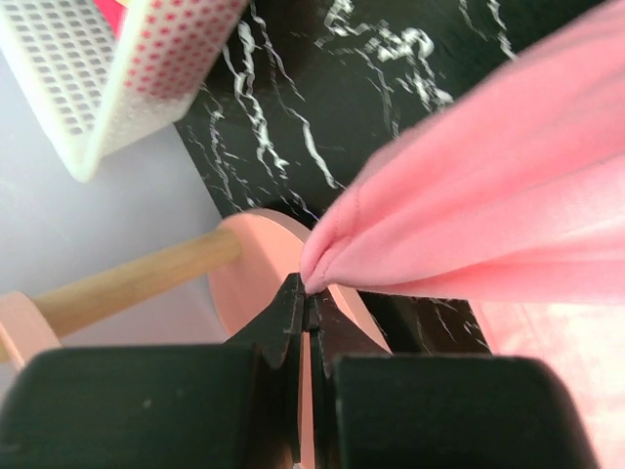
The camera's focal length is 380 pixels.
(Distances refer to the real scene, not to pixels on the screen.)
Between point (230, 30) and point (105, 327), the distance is 10.4 in.
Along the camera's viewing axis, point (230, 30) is 11.2 in out.
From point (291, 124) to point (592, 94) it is 7.1 in.
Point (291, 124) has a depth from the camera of 10.8 in.
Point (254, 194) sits 13.0 in from the camera.
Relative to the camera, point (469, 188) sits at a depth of 5.9 in.
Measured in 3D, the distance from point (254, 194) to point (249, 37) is 4.8 in.
